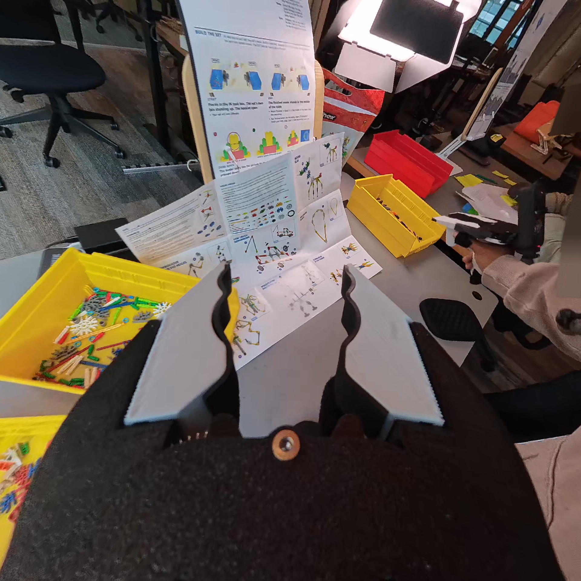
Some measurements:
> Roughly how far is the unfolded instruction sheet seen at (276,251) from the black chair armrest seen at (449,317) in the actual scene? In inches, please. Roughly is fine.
roughly 21 inches
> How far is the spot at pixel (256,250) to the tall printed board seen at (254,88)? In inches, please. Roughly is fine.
roughly 13 inches
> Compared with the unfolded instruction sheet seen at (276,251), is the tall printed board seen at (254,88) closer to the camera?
yes
